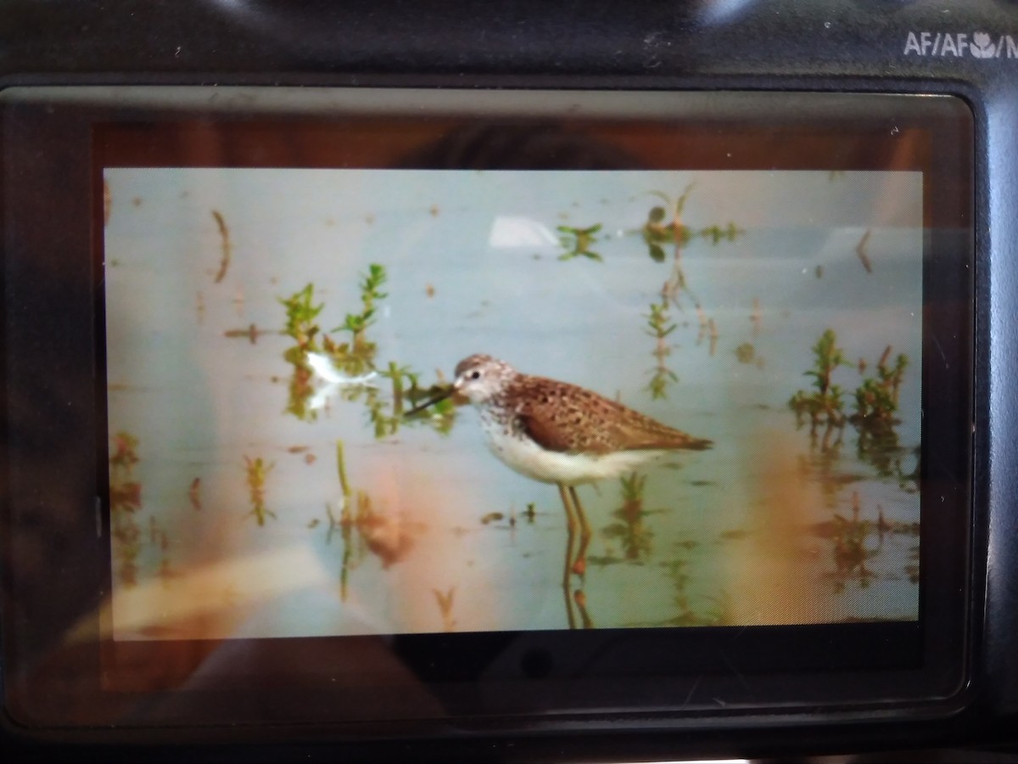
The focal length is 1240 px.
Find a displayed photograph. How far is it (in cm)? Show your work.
Position in the image: (507, 399)
Opposite edges: (110, 406), (916, 393)
Size in pixels = sqrt((916 - 110)^2 + (406 - 393)^2) = 806 px
Actual size: about 6.2 cm
Distance from the camera = focal length * actual size / size in pixels = 1240 * 6.2 / 806 = 9.5 cm
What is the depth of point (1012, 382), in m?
0.097
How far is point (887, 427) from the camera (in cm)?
9.7
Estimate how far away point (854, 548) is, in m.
0.098
